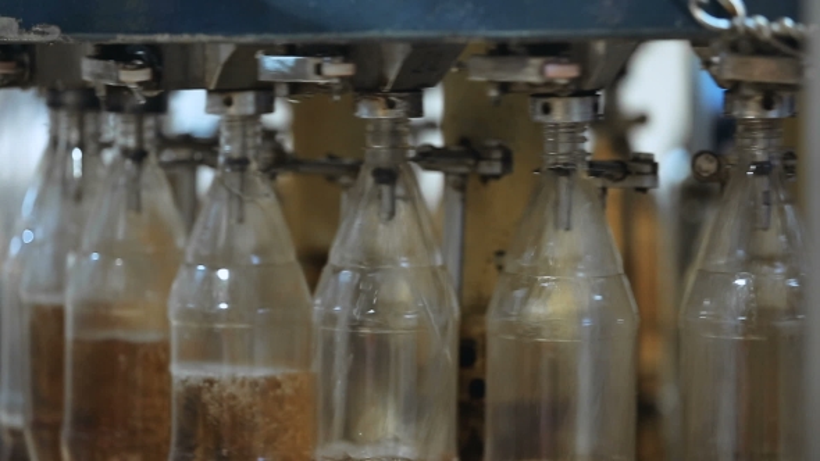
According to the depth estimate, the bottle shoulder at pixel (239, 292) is 1.27 m from the camera.
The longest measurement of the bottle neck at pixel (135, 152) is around 0.07 m.
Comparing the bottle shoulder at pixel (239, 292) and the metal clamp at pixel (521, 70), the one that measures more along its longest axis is the bottle shoulder.
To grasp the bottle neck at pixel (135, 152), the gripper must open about 0.03 m.
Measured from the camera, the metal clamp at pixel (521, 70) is 1.08 m away.
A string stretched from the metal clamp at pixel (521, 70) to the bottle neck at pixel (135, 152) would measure 0.39 m.
